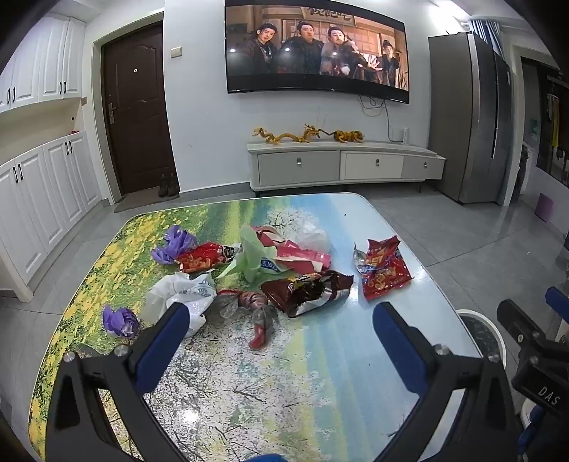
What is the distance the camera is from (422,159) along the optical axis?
1541 millimetres

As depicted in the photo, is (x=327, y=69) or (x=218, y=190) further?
(x=218, y=190)

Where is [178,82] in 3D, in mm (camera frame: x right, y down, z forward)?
(-758, -1158, 1169)

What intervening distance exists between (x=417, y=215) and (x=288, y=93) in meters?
1.308

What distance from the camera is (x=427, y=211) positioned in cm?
142.3

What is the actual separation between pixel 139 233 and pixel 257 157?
1.082m

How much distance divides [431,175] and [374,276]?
2015mm

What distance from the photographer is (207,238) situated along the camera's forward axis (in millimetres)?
367

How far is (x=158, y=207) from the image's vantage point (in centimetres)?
167.5

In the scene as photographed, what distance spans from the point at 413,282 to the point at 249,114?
158.2 cm

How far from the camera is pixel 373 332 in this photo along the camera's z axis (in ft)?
0.670

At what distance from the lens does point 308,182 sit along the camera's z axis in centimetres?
151.5

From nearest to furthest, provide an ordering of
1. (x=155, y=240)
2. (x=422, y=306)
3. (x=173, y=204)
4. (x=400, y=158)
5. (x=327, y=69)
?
(x=422, y=306) → (x=155, y=240) → (x=327, y=69) → (x=400, y=158) → (x=173, y=204)

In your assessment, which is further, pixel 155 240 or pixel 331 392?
pixel 155 240

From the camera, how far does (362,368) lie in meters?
0.171

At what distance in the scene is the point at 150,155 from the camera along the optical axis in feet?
6.379

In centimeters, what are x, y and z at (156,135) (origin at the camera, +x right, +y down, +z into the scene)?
(-131.6, -110.0, 184.0)

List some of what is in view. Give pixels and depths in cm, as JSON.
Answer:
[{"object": "red snack wrapper", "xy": [384, 272], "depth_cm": 26.0}, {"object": "dark brown wrapper", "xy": [306, 291], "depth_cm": 23.2}, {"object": "bench", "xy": [249, 391], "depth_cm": 16.0}, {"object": "pale green bag", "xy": [256, 259], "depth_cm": 25.8}]
